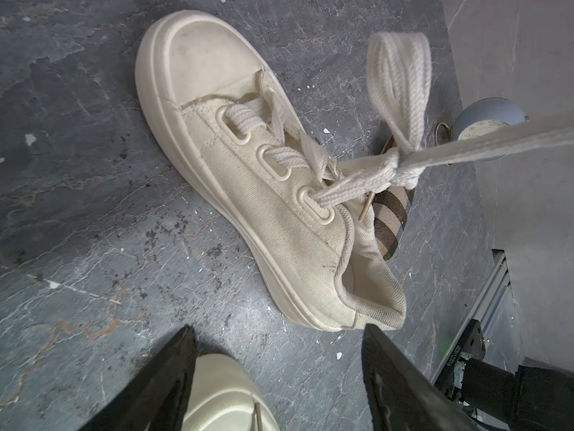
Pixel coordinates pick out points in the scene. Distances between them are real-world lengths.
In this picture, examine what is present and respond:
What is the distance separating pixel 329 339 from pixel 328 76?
0.265m

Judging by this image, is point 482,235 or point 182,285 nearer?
point 182,285

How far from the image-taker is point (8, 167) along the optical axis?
124mm

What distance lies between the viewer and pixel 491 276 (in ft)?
1.726

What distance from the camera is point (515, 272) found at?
578mm

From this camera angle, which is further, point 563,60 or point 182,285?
point 563,60

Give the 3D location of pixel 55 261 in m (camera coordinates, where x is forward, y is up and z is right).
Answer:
(0.135, -0.025, -0.133)

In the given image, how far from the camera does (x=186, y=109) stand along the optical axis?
0.143 meters

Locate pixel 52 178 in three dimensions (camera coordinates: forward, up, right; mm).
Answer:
(134, 20, -136)

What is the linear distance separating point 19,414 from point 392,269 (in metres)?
0.344

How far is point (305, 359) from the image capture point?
23.8 cm

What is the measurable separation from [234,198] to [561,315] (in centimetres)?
76.2

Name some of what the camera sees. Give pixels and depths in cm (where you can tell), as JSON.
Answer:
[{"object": "taut lace", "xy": [494, 146]}, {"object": "shoe", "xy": [252, 178], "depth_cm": 15.3}]

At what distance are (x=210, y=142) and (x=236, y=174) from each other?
25mm

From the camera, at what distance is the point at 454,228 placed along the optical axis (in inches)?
17.24

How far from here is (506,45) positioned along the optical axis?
45.1 cm

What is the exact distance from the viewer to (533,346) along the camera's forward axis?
1.999ft

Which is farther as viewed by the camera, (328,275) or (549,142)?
(328,275)
